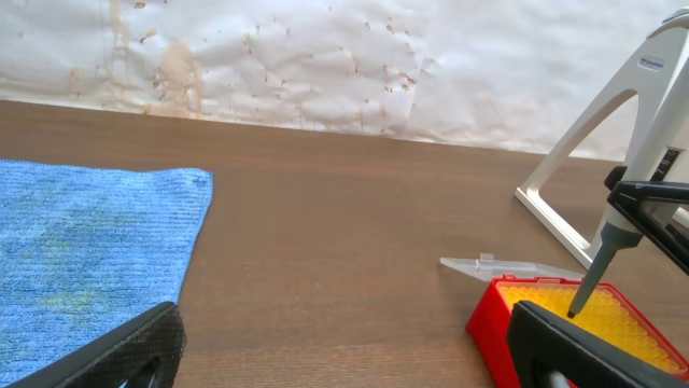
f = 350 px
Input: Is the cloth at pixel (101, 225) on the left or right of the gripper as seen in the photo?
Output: left
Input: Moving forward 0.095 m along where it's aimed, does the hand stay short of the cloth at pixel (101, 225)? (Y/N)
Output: Y
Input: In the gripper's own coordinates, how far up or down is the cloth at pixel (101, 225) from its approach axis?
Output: 0.101 m down
